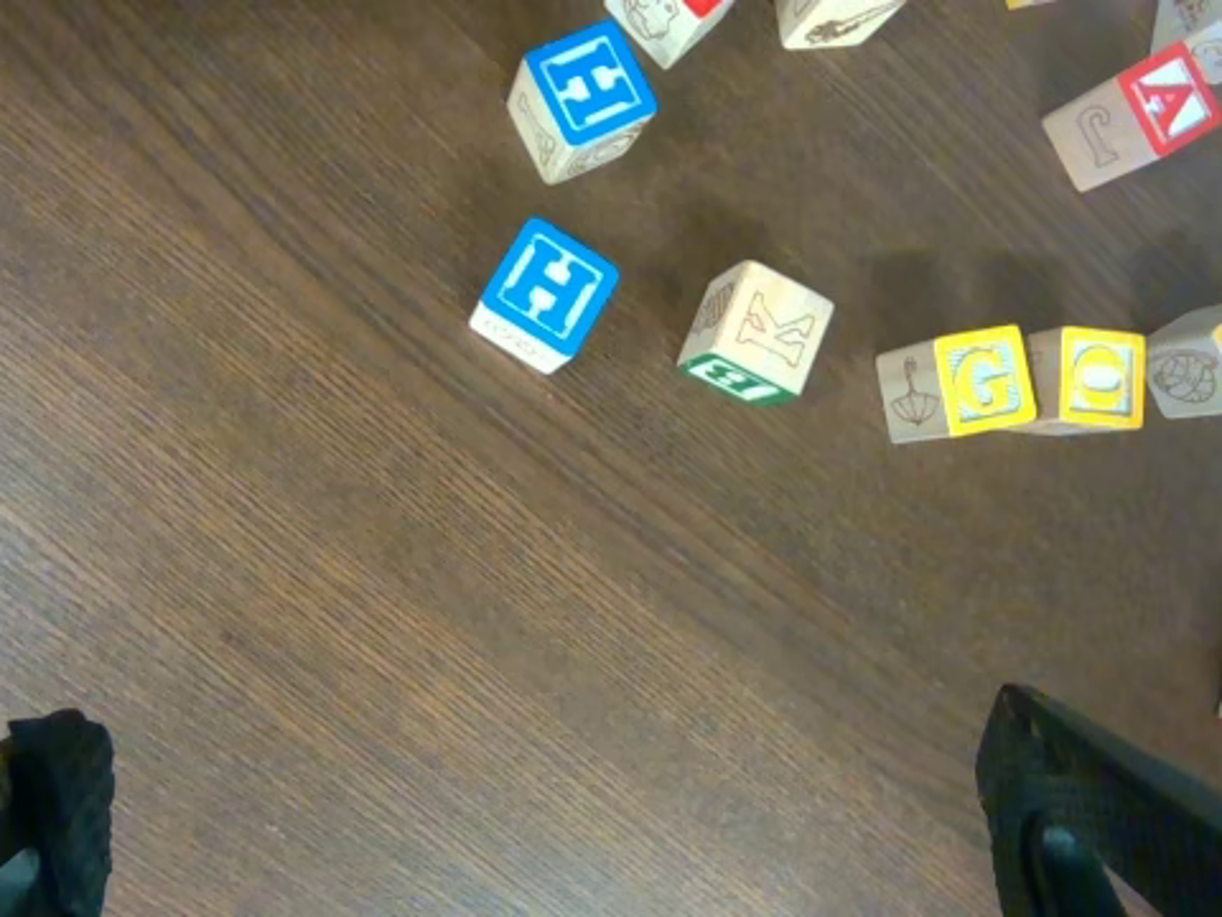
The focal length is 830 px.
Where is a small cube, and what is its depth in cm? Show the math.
Position in the image: (759, 327)
Edge pixels: (700, 311), (813, 358)
Size in the image = sqrt((813 - 700)^2 + (358 - 311)^2) = 122 px
Actual size: about 3.6 cm
Distance from the camera = focal length * actual size / size in the image = 830 * 3.6 / 122 = 24.5 cm
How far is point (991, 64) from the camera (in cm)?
29.1
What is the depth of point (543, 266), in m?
0.228
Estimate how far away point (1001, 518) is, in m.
0.281
